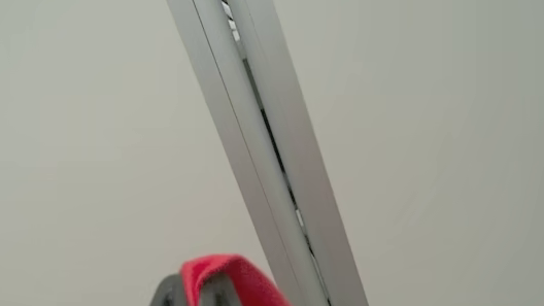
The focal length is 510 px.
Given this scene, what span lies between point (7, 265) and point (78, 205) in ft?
0.372

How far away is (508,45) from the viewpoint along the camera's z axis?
37.7 cm

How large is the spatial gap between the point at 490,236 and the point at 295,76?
191 mm

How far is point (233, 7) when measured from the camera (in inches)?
15.66

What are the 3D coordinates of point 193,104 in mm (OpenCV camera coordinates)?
(-64, -39, 414)

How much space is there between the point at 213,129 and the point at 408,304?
21.7cm

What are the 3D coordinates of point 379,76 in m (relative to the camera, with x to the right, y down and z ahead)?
(0.076, -0.054, 0.395)

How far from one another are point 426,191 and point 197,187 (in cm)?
18.0

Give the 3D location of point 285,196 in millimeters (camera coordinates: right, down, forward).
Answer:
(11, 37, 430)

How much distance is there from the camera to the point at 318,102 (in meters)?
0.406

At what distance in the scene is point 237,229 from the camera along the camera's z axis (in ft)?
1.428

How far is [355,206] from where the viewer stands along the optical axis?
422 mm

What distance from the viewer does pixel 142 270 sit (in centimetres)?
45.7

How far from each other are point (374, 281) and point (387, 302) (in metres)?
0.022

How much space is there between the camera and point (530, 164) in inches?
15.54

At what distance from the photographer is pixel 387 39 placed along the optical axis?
1.271ft

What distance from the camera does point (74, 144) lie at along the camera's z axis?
0.435 metres

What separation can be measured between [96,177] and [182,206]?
0.275ft
